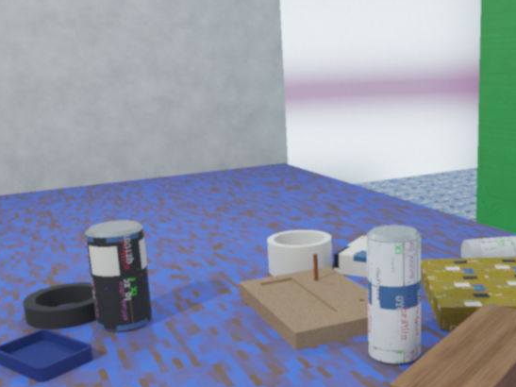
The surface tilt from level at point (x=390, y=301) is 90 degrees.
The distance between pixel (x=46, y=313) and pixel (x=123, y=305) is 10.3 centimeters.
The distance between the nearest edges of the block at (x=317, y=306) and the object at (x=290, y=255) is 2.0 centimeters.
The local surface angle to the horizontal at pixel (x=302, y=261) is 90 degrees.
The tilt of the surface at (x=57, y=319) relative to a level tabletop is 90 degrees.
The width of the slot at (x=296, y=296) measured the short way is 4.6 centimeters.
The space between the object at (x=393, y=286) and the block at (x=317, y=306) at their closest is 3.4 centimeters.
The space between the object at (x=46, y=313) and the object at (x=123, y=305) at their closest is 0.8 centimeters.
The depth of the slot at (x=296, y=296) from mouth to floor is 0.4 centimeters.
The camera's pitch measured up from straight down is 79 degrees.
